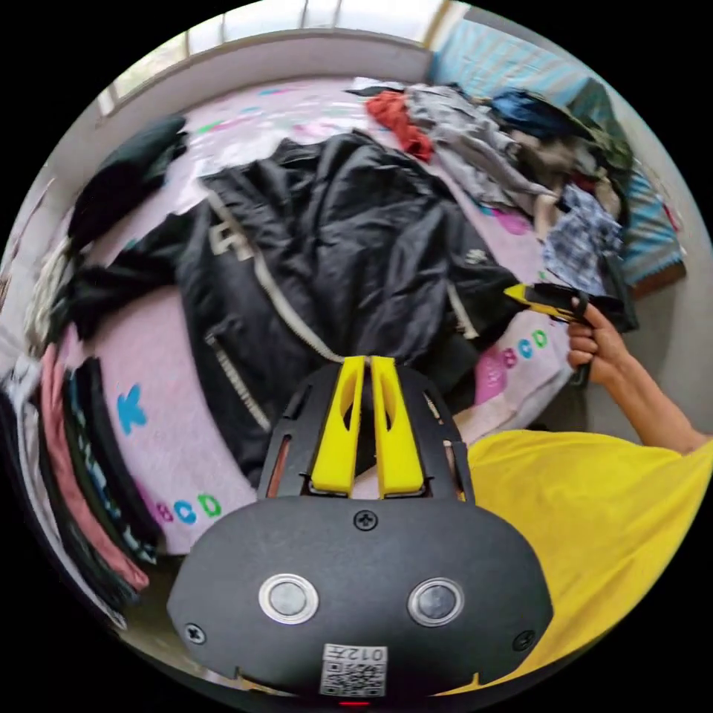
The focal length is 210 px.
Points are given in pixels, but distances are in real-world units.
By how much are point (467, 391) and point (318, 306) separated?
24.9cm

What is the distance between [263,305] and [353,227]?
16.9cm

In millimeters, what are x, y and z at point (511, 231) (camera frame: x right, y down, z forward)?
(401, -348, 396)

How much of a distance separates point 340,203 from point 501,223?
436 mm

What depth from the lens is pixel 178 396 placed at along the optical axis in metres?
0.248

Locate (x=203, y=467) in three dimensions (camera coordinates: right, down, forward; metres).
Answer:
(-0.234, 0.156, 0.239)

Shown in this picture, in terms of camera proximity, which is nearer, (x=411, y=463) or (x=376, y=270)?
(x=411, y=463)

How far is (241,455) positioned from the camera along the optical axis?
0.234 metres

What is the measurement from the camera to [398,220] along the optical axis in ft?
0.894

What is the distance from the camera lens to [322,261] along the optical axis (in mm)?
273

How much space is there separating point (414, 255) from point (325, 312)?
0.472 ft

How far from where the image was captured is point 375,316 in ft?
0.905

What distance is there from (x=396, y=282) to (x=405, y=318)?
54 mm

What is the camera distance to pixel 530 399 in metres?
0.320

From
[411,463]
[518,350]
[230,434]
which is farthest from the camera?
[518,350]

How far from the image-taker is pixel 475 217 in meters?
0.379

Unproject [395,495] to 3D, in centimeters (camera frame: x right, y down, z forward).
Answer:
(1.2, 4.4, 6.1)

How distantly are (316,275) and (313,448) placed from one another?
255mm

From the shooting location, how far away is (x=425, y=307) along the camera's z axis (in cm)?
24.9

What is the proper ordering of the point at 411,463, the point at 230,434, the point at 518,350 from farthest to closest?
the point at 518,350 > the point at 230,434 > the point at 411,463

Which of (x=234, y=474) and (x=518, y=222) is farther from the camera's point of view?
(x=518, y=222)

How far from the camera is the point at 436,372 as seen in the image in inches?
10.98

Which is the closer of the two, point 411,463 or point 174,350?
point 411,463
